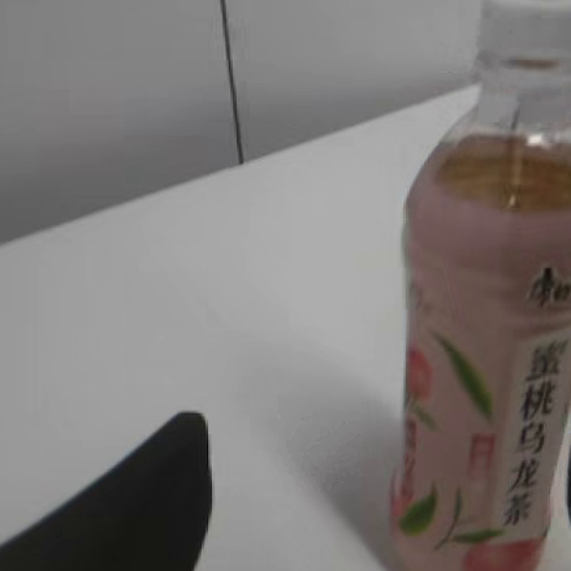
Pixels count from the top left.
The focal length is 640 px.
**Question:** I'm aiming for the bottle seen at column 511, row 354: left or right from here?
1) right
2) left
**Answer:** 1) right

**Question:** Tell me how much farther the gripper must advance to line up with the bottle seen at column 511, row 354.
1) 14.7 cm
2) 6.8 cm
**Answer:** 2) 6.8 cm

